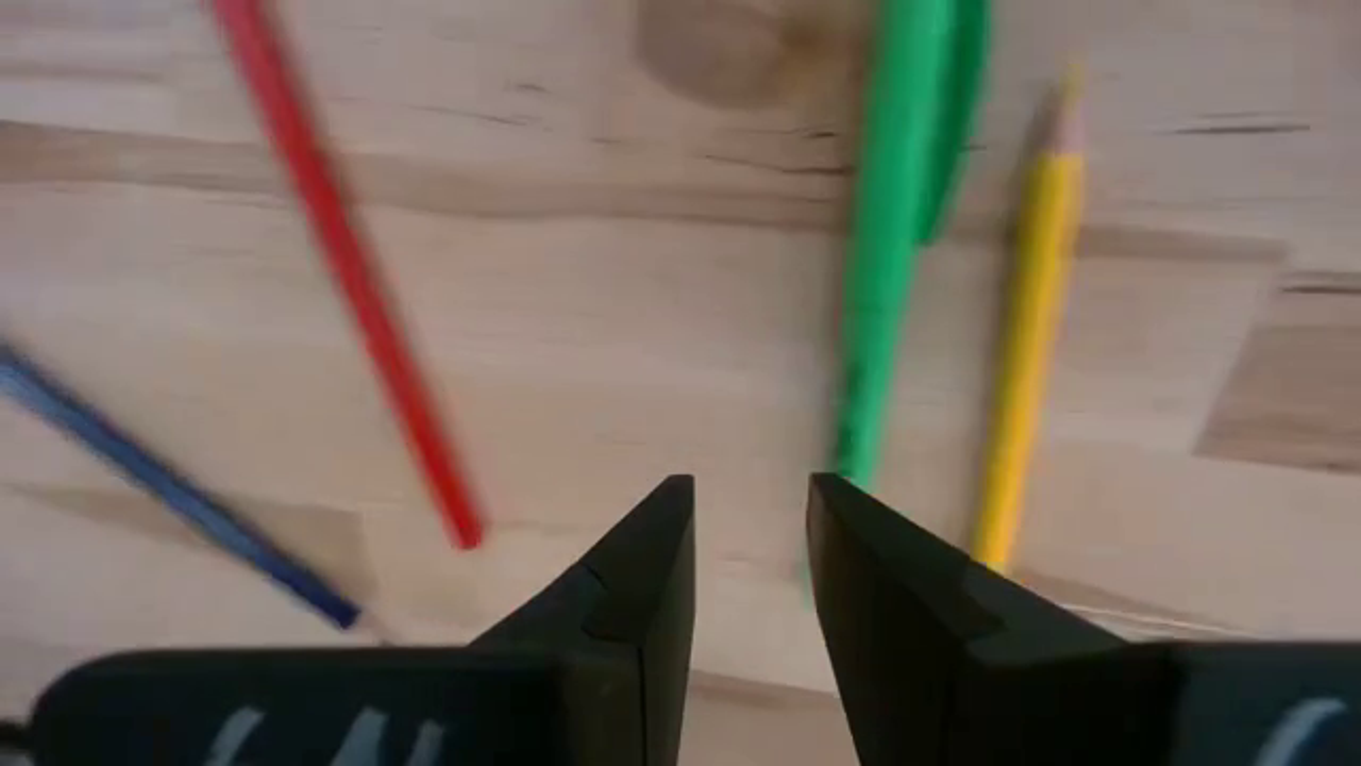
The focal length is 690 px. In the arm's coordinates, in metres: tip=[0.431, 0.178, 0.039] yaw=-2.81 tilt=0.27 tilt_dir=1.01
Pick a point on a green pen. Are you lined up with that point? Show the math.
Green pen: pixel (909, 81)
Spot straight below the gripper: (785, 380)
Gap right in the picture ~ 0.016 m
Gap up in the picture ~ 0.058 m
Picture right, in the arm's axes = (cos(yaw), sin(yaw)) = (cos(-2.81), sin(-2.81)) = (-0.946, -0.326)
Picture up, in the arm's axes = (-sin(yaw), cos(yaw)) = (0.326, -0.946)
Move = gap right * picture right + gap up * picture up = 0.016 * (-0.946, -0.326) + 0.058 * (0.326, -0.946) = (0.004, -0.060) m
Goal = tip + move = (0.431, 0.178) + (0.004, -0.060) = (0.435, 0.118) m
Distance to move = sqrt(0.004**2 + (-0.060)**2) = 0.060 m
Lined up (within 0.02 m)? 0.060 >= 0.02, so no
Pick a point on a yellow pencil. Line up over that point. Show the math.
Yellow pencil: pixel (1051, 213)
Spot straight below the gripper: (785, 380)
Gap right in the picture ~ 0.042 m
Gap up in the picture ~ 0.037 m
Picture right, in the arm's axes = (cos(yaw), sin(yaw)) = (cos(-2.81), sin(-2.81)) = (-0.946, -0.326)
Picture up, in the arm's axes = (-sin(yaw), cos(yaw)) = (0.326, -0.946)
Move = gap right * picture right + gap up * picture up = 0.042 * (-0.946, -0.326) + 0.037 * (0.326, -0.946) = (-0.028, -0.049) m
Goal = tip + move = (0.431, 0.178) + (-0.028, -0.049) = (0.403, 0.129) m
Distance to move = sqrt((-0.028)**2 + (-0.049)**2) = 0.056 m
Lined up before moving (within 0.02 m)? 0.056 >= 0.02, so no
